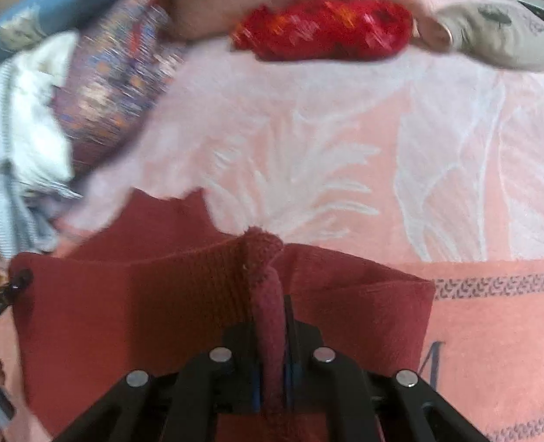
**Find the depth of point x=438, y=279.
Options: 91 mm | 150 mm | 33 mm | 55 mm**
150 mm

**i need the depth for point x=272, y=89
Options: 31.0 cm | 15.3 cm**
31.0 cm

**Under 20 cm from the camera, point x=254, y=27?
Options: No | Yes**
No

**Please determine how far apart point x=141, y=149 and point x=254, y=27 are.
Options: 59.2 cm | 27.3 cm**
27.3 cm

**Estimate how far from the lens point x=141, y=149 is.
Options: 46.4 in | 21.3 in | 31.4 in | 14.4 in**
14.4 in

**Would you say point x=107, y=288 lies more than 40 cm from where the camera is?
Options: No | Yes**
No

